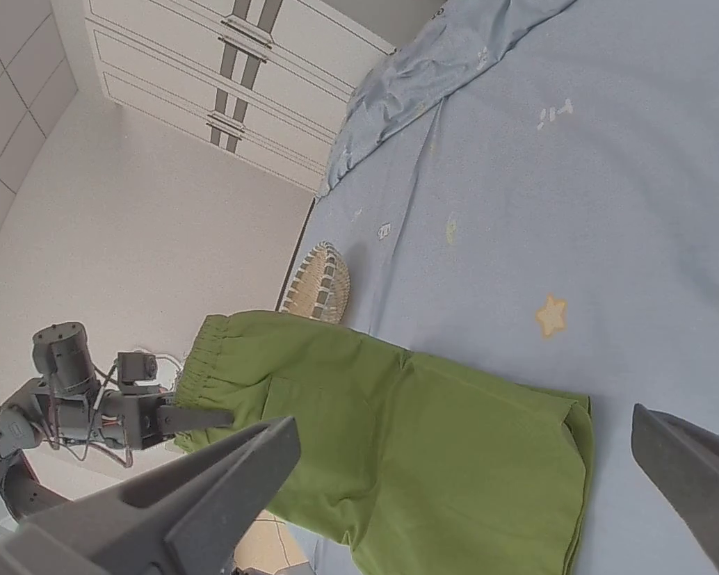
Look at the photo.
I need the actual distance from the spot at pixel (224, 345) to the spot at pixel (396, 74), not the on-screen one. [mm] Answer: ~767 millimeters
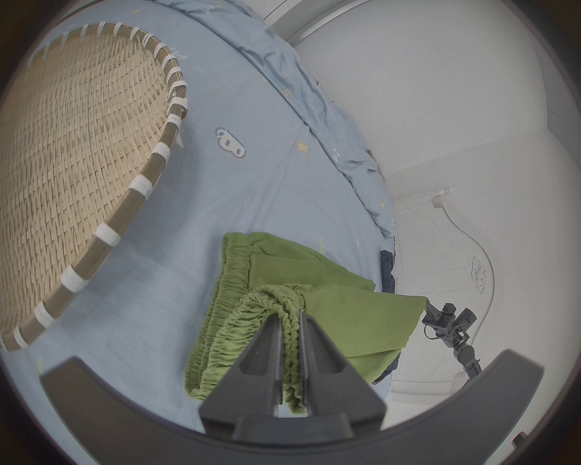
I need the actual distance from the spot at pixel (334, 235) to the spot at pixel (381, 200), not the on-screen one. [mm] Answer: ~470 millimeters
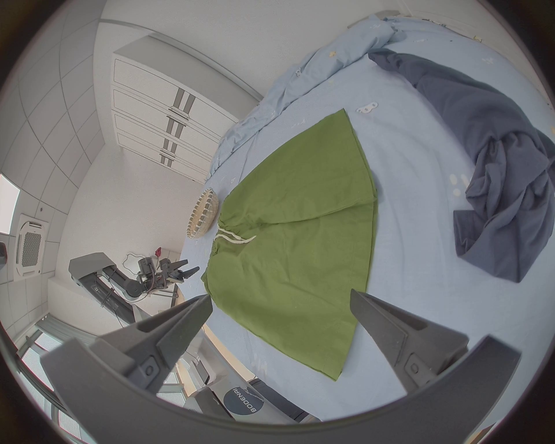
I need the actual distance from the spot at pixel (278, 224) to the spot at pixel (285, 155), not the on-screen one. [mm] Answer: ~188 millimeters
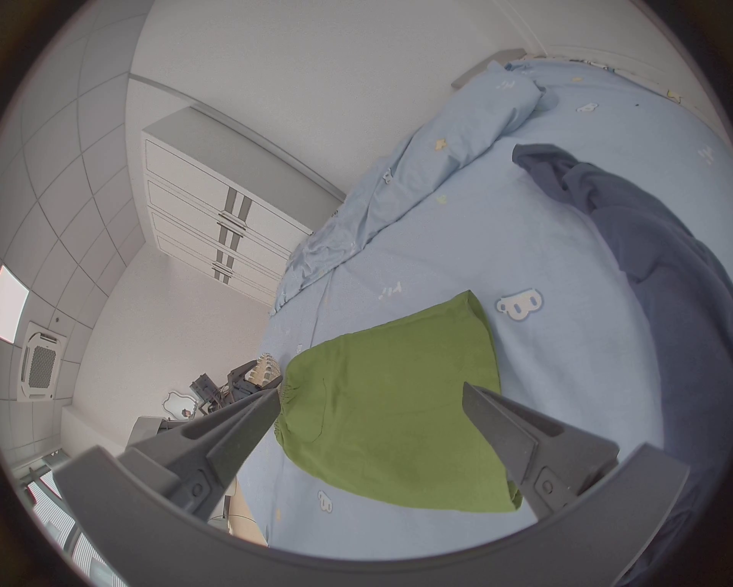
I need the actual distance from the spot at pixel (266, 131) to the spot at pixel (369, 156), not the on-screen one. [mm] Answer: ~817 millimeters
